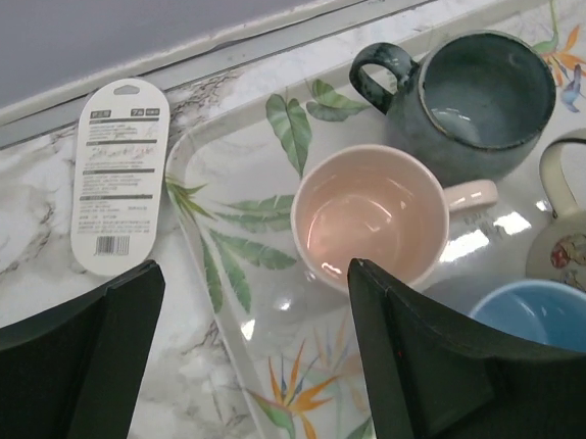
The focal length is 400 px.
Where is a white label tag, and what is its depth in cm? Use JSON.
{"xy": [124, 122], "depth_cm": 33.3}
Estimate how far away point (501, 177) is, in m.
0.252
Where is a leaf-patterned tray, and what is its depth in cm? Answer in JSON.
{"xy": [235, 169], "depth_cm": 33.1}
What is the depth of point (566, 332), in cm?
24.5
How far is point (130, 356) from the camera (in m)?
0.115
